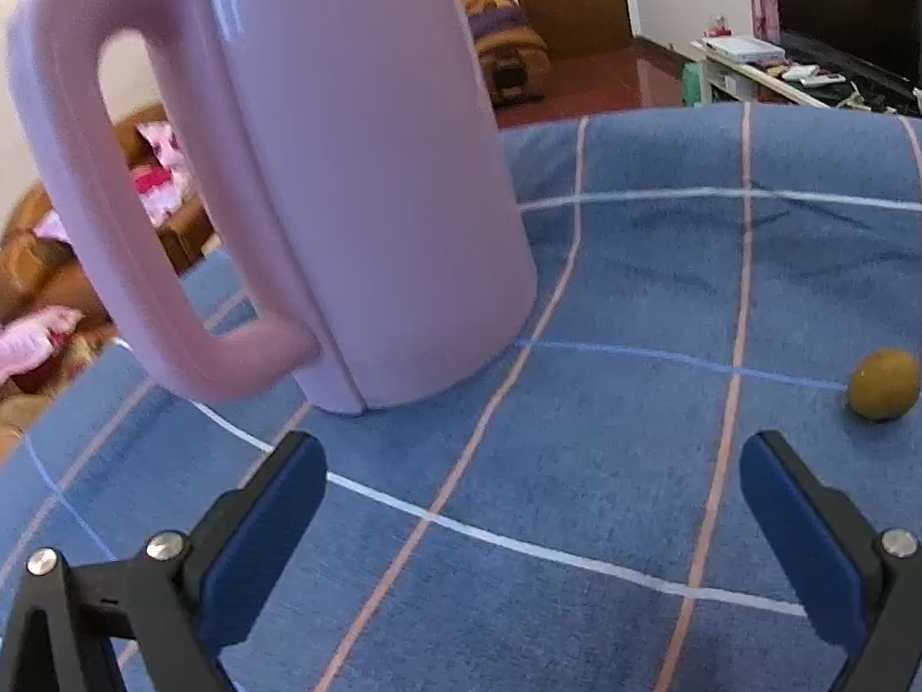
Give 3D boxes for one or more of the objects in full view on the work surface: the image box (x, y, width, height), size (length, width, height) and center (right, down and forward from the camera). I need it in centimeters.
- green round fruit: [847, 349, 74, 73]; [2.7, 1.7, 2.0]; [14.5, 2.0, 13.2] cm

